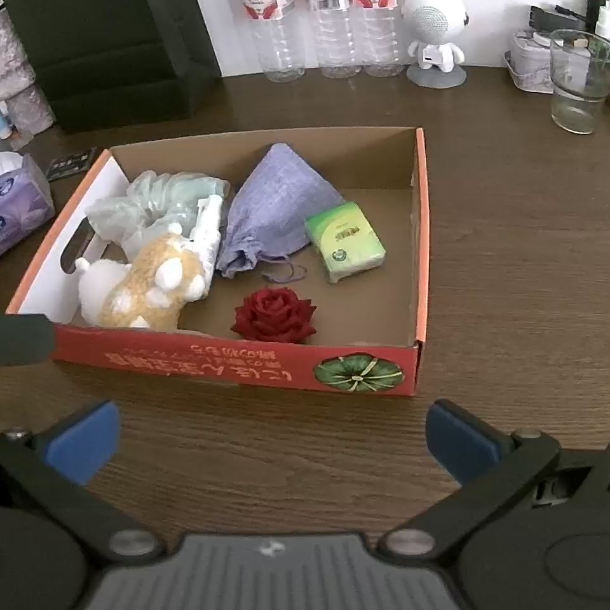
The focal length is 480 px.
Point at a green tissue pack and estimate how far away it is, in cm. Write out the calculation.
Pixel: (349, 247)
Endpoints: (320, 252), (371, 228)
Size in pixels = √((371 - 320)² + (252 - 228)²) = 56 px
Actual size ≈ 5.0 cm
Distance from the camera = focal length × actual size / size in pixels = 480 × 5.0 / 56 = 42.9 cm
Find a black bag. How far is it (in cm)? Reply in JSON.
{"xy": [102, 6], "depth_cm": 50.8}
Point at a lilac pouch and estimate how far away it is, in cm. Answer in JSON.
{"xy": [14, 204], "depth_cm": 50.4}
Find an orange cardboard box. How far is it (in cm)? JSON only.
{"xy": [370, 319], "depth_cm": 37.0}
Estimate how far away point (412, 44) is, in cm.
56.3
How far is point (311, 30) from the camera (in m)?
0.589
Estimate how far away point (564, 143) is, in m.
0.454
